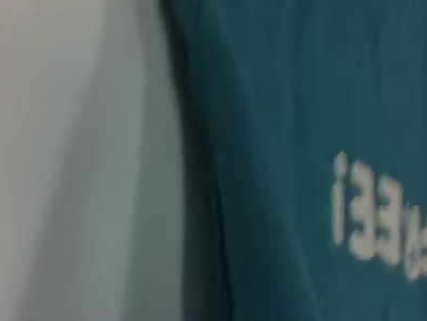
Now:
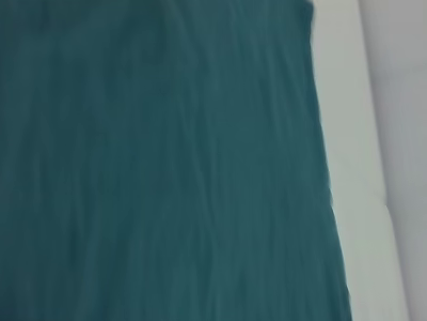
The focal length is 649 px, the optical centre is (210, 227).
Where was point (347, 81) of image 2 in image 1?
out of view
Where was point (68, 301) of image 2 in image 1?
[278, 52]
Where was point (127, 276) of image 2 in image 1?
[319, 53]
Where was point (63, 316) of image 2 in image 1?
[275, 63]
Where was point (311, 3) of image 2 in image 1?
out of view
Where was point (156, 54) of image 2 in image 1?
out of view
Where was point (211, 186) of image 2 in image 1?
[385, 0]
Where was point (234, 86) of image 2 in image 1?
out of view
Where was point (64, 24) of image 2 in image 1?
out of view
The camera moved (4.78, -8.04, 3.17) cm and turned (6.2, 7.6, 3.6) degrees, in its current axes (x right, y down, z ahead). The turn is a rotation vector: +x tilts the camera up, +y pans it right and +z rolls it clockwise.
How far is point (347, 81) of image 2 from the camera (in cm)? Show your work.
Match in image 1: out of view, so can't triangulate
Estimated depth ≈ 84.3 cm
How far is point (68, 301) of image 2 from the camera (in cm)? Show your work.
Match in image 1: (278, 52)
Lens distortion: small
Corrected for the turn = (278, 52) rotated by (-6.2, -7.6, -3.6) degrees = (182, 125)
Parallax in y = 125 − 301 = -176 px
Pixels from centre = 125 − 227 = -102 px
Depth = (focal length × move down − pixels from centre × move ahead) / parallax = (649 × (-8.04) − (-102) × 3.17) / (-176) = (-5217.96 − (-323.34)) / (-176) = -4894.62 / (-176) = 27.8 cm
